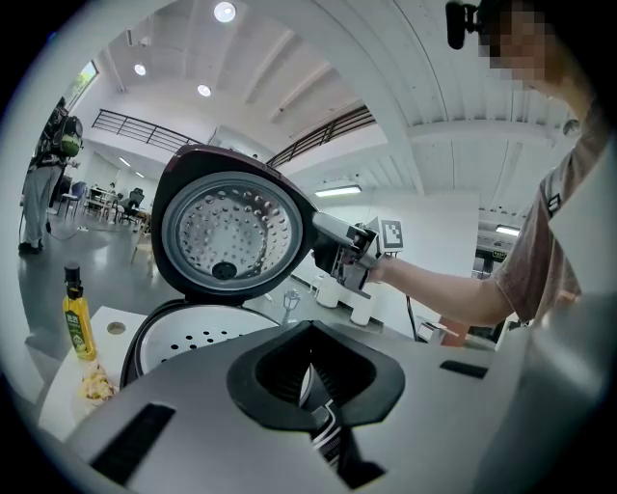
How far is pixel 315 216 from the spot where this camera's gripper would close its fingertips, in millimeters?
152

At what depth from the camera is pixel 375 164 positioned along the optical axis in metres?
2.151

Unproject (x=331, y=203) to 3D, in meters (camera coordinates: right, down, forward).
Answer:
(0.601, -1.235, 3.698)

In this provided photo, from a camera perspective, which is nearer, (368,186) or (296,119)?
(368,186)

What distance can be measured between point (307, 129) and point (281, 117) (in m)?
1.315

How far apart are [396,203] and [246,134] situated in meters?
6.613

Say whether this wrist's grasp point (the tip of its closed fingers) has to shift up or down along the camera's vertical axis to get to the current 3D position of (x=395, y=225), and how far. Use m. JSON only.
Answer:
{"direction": "up", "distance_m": 0.100}

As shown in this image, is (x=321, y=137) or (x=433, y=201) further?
(x=321, y=137)

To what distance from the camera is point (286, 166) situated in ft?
10.823

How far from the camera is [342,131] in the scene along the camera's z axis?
2.282 meters

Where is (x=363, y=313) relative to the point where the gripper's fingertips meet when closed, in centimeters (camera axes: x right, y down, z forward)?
(86.9, 94.1, 200.2)

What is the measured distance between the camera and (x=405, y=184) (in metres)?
2.380

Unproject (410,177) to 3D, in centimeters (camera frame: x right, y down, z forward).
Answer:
(181.1, -130.0, 212.4)

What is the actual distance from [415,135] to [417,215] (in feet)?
4.542

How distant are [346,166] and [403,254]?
1.887m

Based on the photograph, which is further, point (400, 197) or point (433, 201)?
point (400, 197)

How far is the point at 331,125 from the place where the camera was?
2.608 meters

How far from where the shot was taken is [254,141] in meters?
5.459

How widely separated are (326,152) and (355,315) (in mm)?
2807

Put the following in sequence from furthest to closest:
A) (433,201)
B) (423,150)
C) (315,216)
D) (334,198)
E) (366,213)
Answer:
1. (334,198)
2. (366,213)
3. (433,201)
4. (423,150)
5. (315,216)

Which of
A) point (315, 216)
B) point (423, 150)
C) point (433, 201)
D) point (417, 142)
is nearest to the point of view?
point (315, 216)

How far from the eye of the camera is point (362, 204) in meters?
3.035

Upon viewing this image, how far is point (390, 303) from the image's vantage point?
219.0 centimetres

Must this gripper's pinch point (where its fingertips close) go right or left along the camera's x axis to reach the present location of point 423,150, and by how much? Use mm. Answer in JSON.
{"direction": "right", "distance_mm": 1563}

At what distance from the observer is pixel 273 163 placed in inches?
177.54

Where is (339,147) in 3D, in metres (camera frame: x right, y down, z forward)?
(0.511, -1.670, 2.048)

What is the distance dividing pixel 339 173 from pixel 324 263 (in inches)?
118.20
